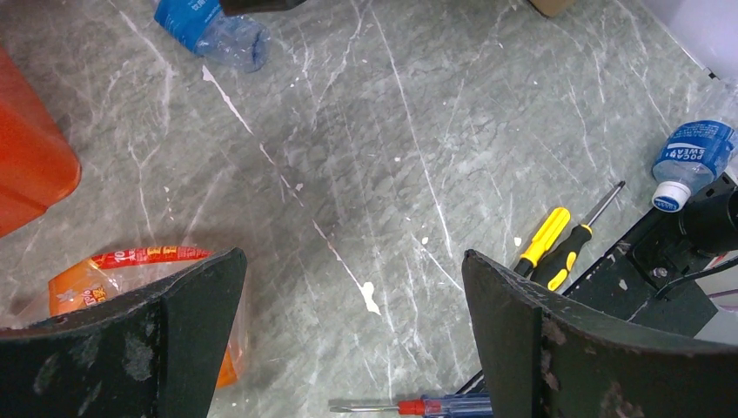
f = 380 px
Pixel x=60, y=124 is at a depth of 367 mm.
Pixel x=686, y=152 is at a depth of 432 mm.
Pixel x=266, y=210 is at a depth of 376 mm.
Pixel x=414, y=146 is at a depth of 426 mm.
